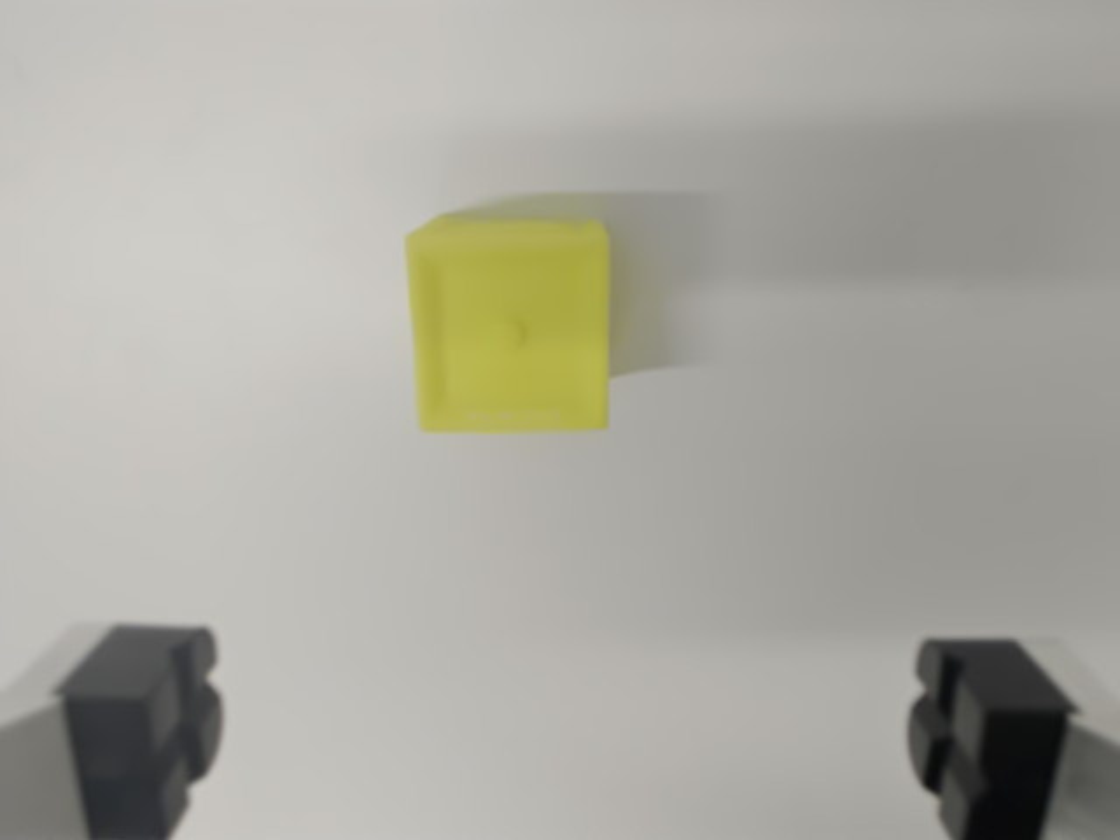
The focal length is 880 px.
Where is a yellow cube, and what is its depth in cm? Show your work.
Position in the image: (511, 296)
Endpoints: (413, 324), (608, 324)
Size in the image = 608 - 413 = 195 px
Real size ~ 5.2 cm
Distance = focal length * real size / size in the image = 880 * 5.2 / 195 = 23.5 cm
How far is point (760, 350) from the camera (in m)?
0.295
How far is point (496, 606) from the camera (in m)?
0.321
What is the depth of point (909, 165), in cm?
27.8
